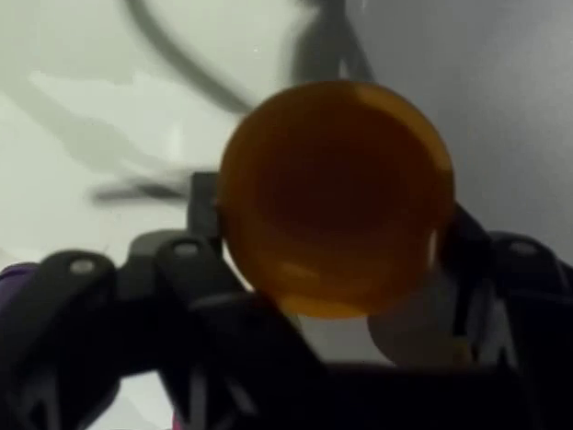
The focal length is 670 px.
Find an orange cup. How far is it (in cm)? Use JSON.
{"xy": [335, 155], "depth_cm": 14.4}
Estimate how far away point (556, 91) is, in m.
0.229
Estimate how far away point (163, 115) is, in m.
0.254
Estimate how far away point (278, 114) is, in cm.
14.6
